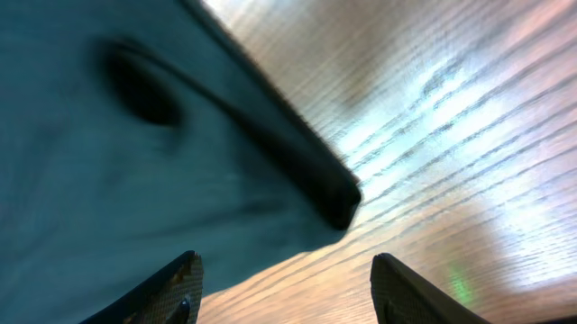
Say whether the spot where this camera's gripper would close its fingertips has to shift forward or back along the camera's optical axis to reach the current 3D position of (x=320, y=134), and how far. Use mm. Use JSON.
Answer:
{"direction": "forward", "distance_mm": 34}

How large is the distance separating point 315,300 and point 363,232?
0.276ft

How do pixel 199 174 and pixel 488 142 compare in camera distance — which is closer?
pixel 488 142

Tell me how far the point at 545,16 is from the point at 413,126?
5.2cm

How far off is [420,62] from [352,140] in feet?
0.133

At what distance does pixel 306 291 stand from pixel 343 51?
16.8 centimetres

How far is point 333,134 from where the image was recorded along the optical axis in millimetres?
128

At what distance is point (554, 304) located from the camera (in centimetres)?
18.3

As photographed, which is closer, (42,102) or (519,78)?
(519,78)

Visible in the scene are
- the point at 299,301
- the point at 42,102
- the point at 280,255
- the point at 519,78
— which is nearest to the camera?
the point at 519,78

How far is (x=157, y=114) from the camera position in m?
0.129

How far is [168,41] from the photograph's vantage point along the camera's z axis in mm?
111

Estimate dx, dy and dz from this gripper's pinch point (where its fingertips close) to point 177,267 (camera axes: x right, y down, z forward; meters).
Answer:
(-0.029, -0.006, -0.016)

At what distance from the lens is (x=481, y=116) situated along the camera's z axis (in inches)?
4.53

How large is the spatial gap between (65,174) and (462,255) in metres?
0.227

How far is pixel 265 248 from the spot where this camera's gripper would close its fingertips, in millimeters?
90

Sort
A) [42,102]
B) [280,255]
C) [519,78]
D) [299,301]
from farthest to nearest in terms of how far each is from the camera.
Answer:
[299,301] → [280,255] → [42,102] → [519,78]

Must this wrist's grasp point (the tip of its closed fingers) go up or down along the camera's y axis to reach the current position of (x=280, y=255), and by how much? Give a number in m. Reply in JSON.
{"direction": "down", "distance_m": 0.025}

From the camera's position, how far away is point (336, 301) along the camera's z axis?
21.2 centimetres

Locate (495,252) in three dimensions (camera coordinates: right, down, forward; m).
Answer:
(0.117, 0.051, 0.161)

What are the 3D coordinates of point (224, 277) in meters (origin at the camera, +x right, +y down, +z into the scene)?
(-0.043, 0.083, 0.206)

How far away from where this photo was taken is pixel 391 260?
0.083 m

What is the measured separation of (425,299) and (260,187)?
3.90 inches

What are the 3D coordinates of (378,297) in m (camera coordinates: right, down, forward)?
(0.028, 0.042, 0.089)

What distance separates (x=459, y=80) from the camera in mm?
107

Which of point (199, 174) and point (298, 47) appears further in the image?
point (199, 174)

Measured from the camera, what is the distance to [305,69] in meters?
0.112
